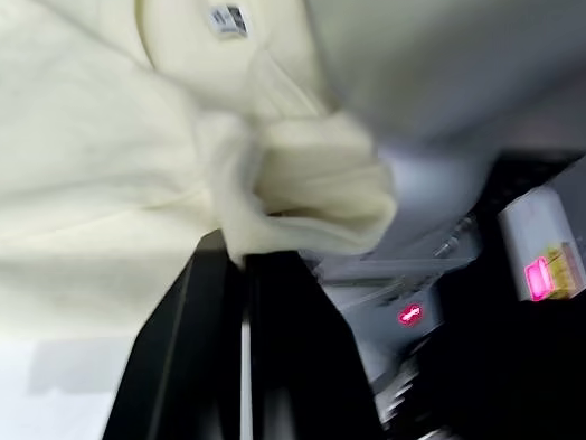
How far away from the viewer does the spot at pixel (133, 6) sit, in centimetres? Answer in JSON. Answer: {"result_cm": 15}
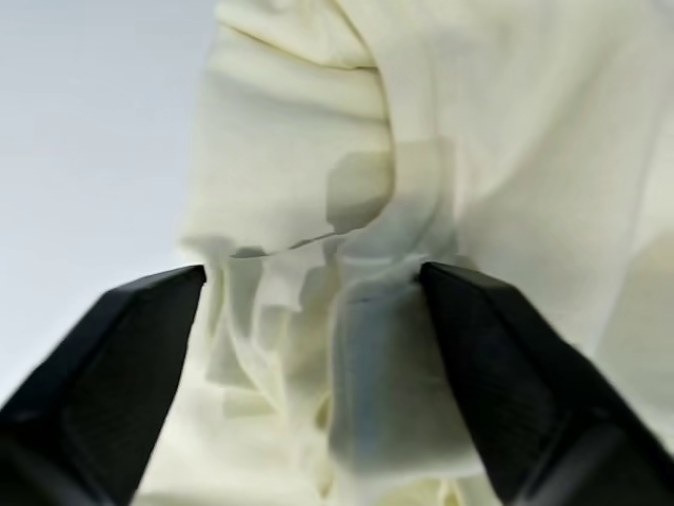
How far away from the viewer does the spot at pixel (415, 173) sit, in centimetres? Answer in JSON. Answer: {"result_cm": 11}
